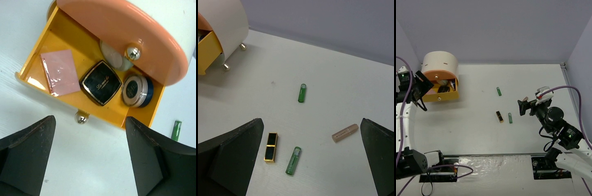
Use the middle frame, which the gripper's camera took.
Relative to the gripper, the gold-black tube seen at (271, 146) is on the left.
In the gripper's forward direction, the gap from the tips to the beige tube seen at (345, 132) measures 14.3 centimeters.
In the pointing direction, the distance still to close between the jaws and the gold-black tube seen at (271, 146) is 9.8 centimeters.
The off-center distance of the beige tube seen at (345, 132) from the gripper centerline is 9.3 centimeters to the right.
